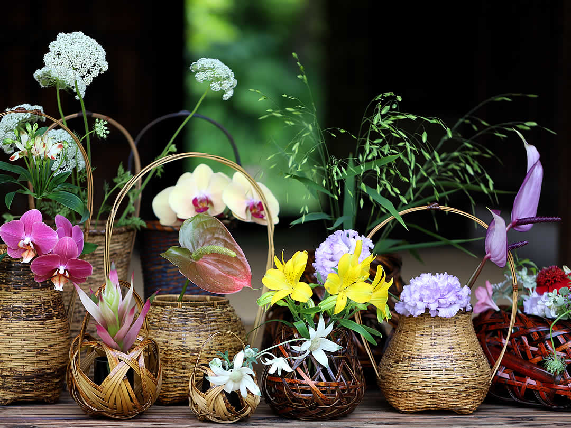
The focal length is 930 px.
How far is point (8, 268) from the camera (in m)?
0.974
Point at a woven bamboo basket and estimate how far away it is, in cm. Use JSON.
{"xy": [99, 238], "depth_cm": 109.1}
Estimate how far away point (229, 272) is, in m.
0.957
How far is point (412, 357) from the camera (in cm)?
95.5
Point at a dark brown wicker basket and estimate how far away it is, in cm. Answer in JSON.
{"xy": [314, 380], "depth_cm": 92.2}
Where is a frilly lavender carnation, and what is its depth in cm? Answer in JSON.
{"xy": [434, 296], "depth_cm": 94.3}
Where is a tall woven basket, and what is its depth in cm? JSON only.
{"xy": [192, 309], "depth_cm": 97.6}
